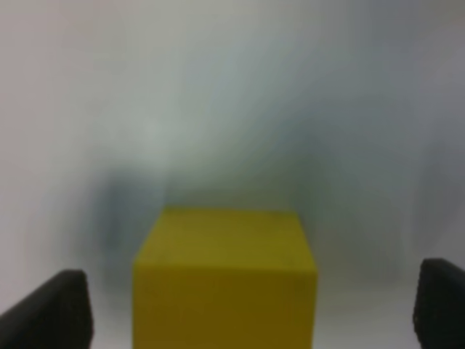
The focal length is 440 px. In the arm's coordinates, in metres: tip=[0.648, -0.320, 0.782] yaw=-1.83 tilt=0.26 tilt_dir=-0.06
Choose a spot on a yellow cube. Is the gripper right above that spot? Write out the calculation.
Yellow cube: pixel (226, 276)
Where the gripper would land: (243, 285)
Error right in the image ≈ -0.004 m
Error up in the image ≈ 0.014 m
Image right, in the arm's axes = (cos(yaw), sin(yaw)) = (cos(-1.83), sin(-1.83)) = (-0.256, -0.967)
Image up, in the arm's axes = (-sin(yaw), cos(yaw)) = (0.967, -0.256)
Move = error right × image right + error up × image up = -0.004 × (-0.256, -0.967) + 0.014 × (0.967, -0.256) = (0.015, 0.000) m
Target = tip + move = (0.648, -0.320) + (0.015, 0.000) = (0.663, -0.320) m
Length of the move = √(0.015² + 0.000²) = 0.015 m
Lined up (within 0.02 m)? 0.015 < 0.02, so yes
